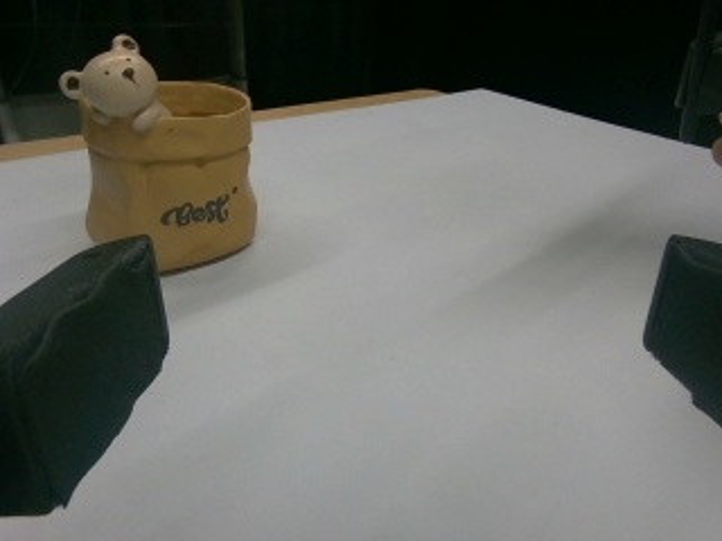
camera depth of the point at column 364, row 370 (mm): 198
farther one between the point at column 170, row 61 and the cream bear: point at column 170, row 61
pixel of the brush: Not in the image.
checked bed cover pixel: No checked bed cover visible.
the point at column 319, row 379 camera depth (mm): 192
